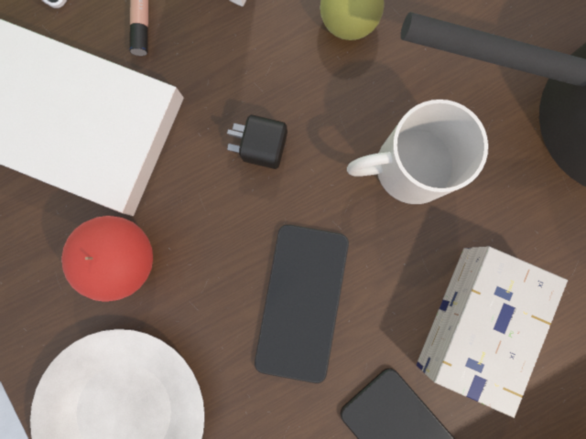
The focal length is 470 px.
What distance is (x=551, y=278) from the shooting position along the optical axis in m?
0.417

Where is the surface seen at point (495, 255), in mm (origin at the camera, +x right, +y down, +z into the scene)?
(180, 32, 419)

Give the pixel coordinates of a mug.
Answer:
(428, 153)

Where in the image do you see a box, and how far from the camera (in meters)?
[491, 327], 0.414 meters

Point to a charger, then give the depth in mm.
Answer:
[260, 141], 457 mm

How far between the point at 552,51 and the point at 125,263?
0.412 metres

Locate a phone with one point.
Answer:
(301, 304)

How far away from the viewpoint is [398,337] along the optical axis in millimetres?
480

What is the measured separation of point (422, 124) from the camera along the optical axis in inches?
18.65

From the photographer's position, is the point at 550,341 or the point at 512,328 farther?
the point at 550,341

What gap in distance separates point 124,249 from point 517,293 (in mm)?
351

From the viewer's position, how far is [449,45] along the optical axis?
1.272 ft

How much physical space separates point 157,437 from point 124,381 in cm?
6.5

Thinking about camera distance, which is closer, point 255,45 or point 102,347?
point 102,347

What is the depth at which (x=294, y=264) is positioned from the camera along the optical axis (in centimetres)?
48.0

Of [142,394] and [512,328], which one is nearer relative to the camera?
[512,328]

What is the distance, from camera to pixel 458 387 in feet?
1.346

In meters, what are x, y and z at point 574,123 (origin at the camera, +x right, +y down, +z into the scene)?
(0.259, -0.088, 0.436)

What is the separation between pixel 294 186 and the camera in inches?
19.47

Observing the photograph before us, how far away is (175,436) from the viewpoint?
1.531ft

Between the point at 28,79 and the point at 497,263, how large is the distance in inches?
19.06
